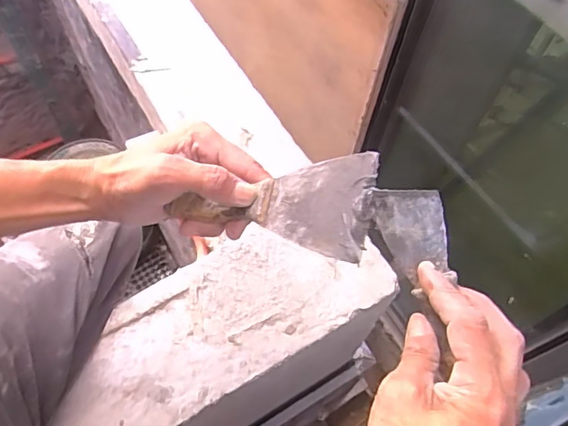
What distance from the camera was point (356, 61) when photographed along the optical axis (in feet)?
2.898

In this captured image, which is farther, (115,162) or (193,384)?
(193,384)

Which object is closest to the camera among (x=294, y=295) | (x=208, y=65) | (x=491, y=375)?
(x=491, y=375)

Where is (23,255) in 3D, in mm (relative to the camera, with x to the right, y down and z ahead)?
(-268, 44, 519)

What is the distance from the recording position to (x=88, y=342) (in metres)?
0.542

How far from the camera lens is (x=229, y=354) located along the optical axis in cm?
55.7

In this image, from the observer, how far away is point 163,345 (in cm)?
55.8

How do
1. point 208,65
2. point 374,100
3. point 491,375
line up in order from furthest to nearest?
point 374,100 > point 208,65 > point 491,375

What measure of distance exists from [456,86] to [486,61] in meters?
0.082

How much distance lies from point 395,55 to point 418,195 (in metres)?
0.541

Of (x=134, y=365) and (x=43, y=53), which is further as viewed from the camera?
(x=43, y=53)

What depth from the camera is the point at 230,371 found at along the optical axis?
0.549 m

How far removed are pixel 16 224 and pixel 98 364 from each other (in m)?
0.237

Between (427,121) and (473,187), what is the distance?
0.204 metres

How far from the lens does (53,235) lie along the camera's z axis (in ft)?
1.787

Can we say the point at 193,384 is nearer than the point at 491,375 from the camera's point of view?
No

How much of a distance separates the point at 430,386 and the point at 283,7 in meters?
0.966

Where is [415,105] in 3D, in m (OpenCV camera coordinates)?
(0.300, -0.244, 1.141)

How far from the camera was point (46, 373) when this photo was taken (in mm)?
488

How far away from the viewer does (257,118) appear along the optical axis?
75.6 cm

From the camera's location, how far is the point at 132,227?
2.025ft

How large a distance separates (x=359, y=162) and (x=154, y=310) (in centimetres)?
34.2

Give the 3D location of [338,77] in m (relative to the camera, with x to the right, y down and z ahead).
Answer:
(0.105, -0.260, 0.965)
